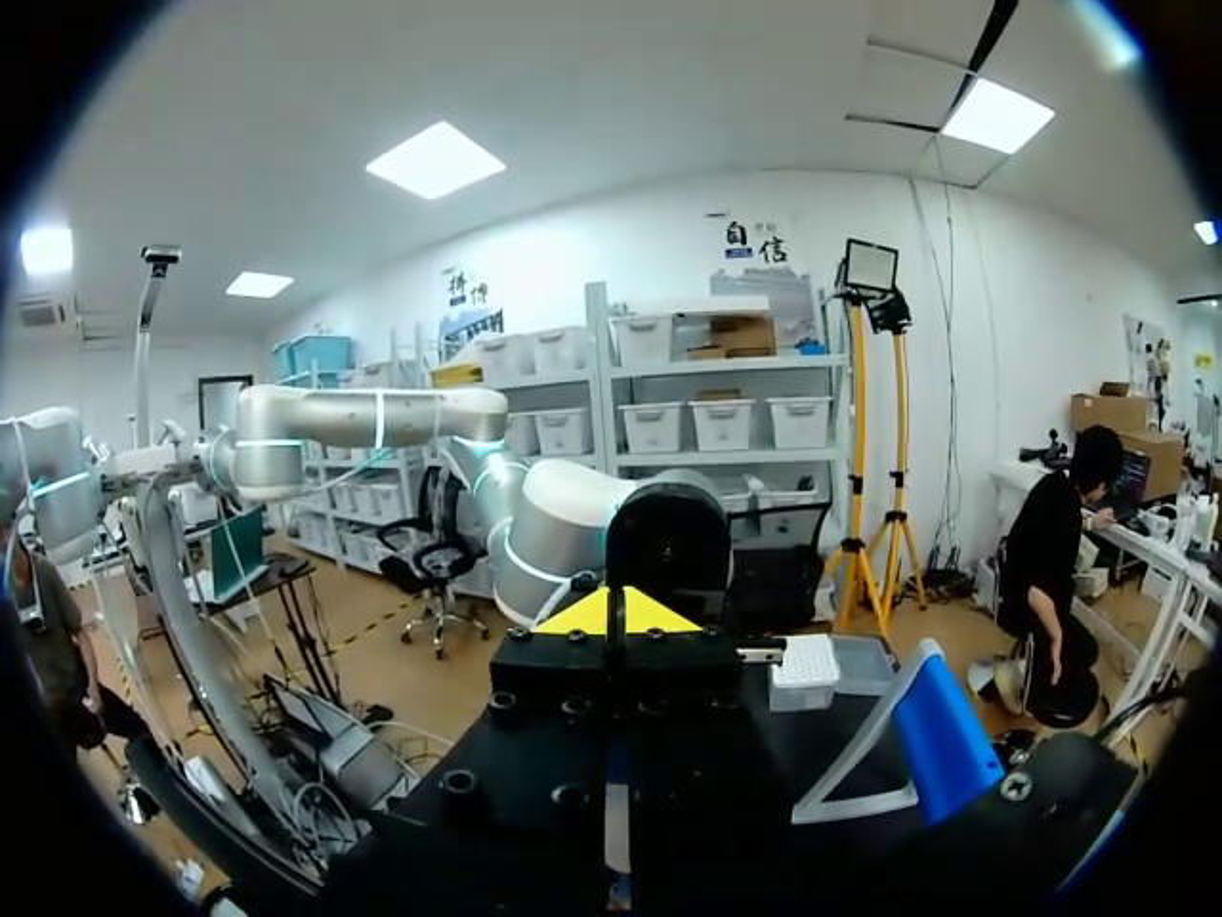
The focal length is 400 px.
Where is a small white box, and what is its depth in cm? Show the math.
Position in the image: (652, 425)
Edges: (625, 426), (678, 426)
Apparent span = 678 - 625 = 53 px
Real span ~ 24.7 cm
Distance from the camera = focal length * real span / apparent span = 400 * 24.7 / 53 = 186.4 cm
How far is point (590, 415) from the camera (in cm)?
201.4
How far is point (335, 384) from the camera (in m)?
2.854
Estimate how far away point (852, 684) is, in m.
0.450
